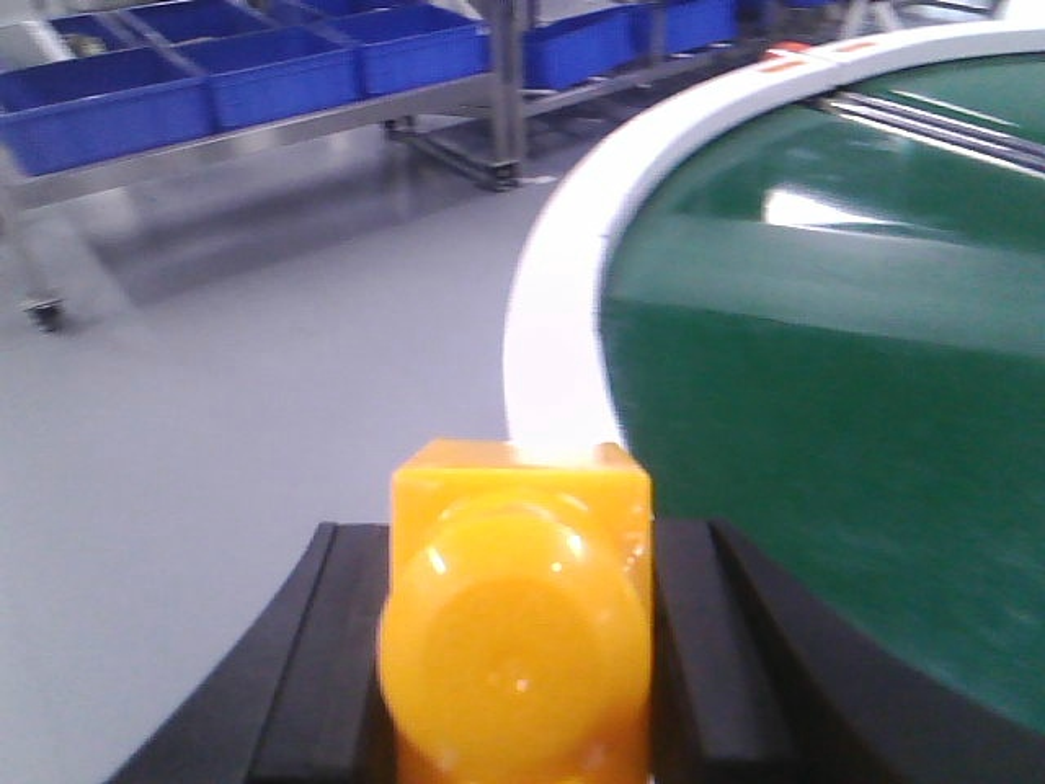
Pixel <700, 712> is 272 mm above the table.
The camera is 347 mm above the table.
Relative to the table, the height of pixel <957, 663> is 26 mm.
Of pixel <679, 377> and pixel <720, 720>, pixel <720, 720> is higher.
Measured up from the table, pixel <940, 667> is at 26 mm.
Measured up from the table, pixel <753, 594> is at 270 mm.
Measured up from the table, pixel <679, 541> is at 265 mm.
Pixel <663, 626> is 268 mm above the table.
